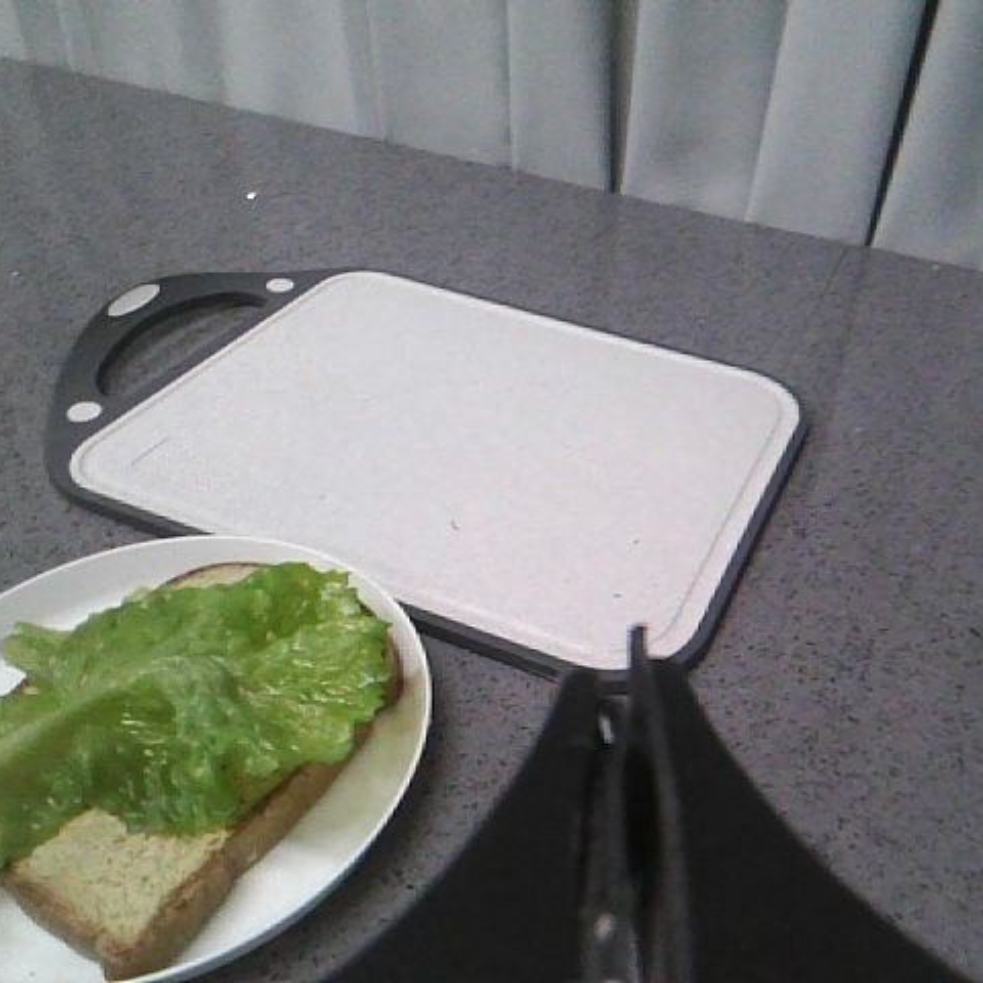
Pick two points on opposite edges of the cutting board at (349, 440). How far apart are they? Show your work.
Real span ≈ 35.9 cm
Opposite edges: (67, 364), (751, 549)
Span in the image = √((751 - 67)² + (549 - 364)²) = 709 px
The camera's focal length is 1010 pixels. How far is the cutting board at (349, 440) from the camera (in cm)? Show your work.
Distance from the camera = focal length · real span / span in the image = 1010 · 35.9 / 709 = 51.1 cm
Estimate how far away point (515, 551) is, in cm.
43.8
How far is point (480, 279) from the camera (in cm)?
64.7
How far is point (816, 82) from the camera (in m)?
0.67
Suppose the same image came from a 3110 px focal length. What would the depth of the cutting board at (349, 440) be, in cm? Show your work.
Distance from the camera = focal length · real span / span in the image = 3110 · 35.9 / 709 = 157.5 cm
